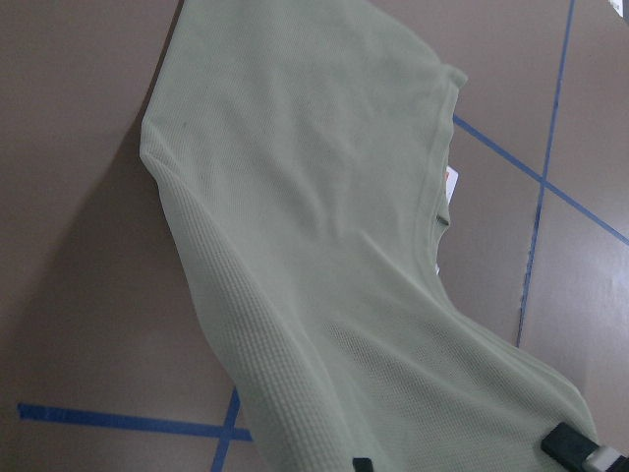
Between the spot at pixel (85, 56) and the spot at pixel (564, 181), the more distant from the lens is the spot at pixel (564, 181).
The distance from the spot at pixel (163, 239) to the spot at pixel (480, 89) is 18 in.
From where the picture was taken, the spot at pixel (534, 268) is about 26 in away.
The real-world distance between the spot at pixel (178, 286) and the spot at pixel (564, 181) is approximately 24 in.
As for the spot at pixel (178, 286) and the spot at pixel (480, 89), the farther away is the spot at pixel (480, 89).
